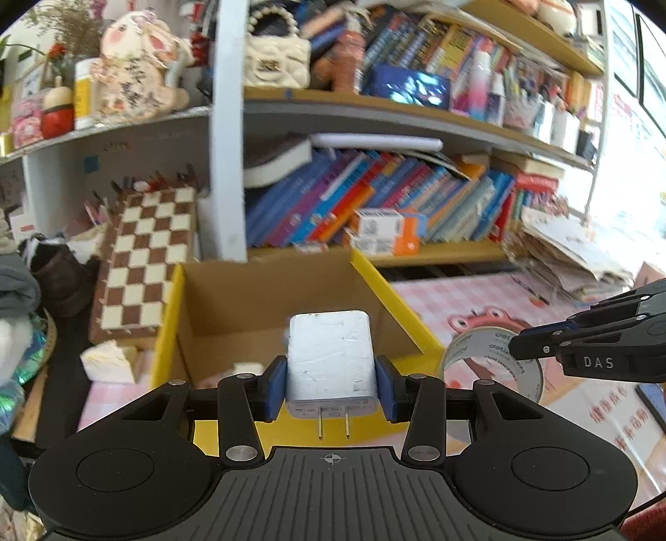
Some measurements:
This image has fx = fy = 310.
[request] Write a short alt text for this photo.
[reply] A robot gripper holds a white object with metal prongs in front of an open box on a cluttered desk.
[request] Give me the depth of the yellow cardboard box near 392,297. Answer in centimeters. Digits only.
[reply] 32.7
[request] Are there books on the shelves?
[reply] Yes, there are many.
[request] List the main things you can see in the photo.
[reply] Gripper, charger, open box, checkered board, tape roll, books, shelves
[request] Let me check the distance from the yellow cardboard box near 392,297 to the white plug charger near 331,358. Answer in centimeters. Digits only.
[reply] 19.7
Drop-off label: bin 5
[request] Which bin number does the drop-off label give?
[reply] The drop-off label gives bin 5.
